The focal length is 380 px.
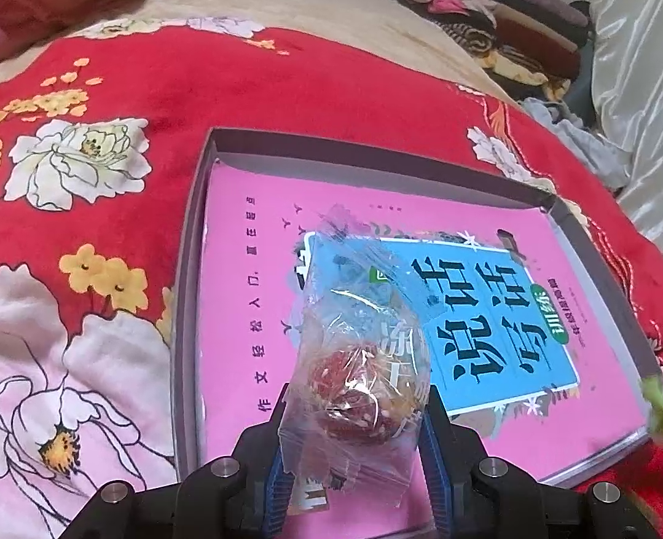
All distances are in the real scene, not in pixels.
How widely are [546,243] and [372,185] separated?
0.16 meters

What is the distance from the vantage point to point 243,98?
12.26 inches

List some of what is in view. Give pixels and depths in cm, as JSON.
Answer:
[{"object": "shallow box", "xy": [192, 221], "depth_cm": 17.3}, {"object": "book", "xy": [260, 246], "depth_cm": 20.2}, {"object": "bedspread", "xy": [63, 184], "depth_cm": 16.3}]

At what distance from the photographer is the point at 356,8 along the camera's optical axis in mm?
905

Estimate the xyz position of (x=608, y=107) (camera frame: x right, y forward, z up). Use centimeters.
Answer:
(126.8, 131.0, 79.7)

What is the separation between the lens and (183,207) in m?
0.20

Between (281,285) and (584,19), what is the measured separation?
204.9cm

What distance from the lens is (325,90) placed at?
37.2 cm

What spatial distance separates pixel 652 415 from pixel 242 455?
0.632ft

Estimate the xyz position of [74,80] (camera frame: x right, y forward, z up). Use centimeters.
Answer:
(-24.3, 26.1, 17.9)

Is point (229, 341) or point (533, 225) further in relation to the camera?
point (533, 225)

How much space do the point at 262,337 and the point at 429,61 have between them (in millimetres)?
704

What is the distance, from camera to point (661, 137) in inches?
41.15

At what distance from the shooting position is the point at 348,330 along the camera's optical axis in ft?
0.35

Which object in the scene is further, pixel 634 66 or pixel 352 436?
pixel 634 66

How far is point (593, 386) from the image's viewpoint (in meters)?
0.20

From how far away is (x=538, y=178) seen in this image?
15.70 inches

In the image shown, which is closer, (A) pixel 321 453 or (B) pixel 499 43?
(A) pixel 321 453
